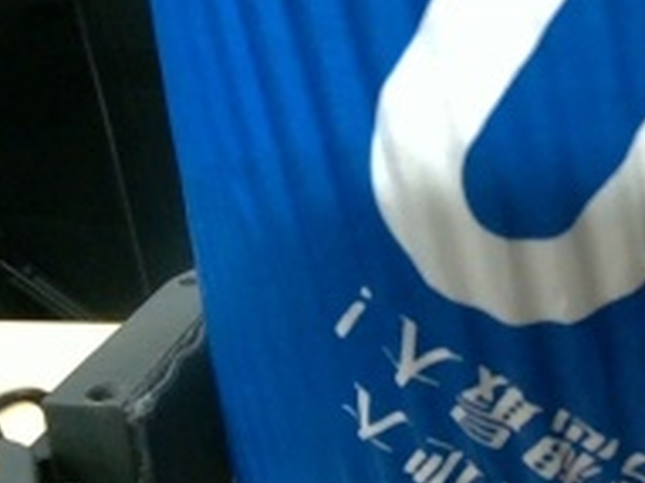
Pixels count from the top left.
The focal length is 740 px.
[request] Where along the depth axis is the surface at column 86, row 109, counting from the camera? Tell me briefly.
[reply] I'd estimate 1390 millimeters.
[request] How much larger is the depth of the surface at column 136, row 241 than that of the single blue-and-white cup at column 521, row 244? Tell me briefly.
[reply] Around 1454 millimeters deeper.
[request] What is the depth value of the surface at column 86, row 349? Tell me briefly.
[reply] About 530 millimeters.
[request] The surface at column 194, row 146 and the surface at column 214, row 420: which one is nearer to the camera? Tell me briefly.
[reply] Should be the surface at column 194, row 146.
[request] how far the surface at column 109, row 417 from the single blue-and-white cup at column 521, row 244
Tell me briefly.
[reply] My estimate is 41 millimeters.
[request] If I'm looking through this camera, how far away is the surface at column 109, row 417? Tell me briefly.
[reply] Depth: 70 millimeters.
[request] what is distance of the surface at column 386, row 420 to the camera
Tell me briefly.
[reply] I'd estimate 56 millimeters.
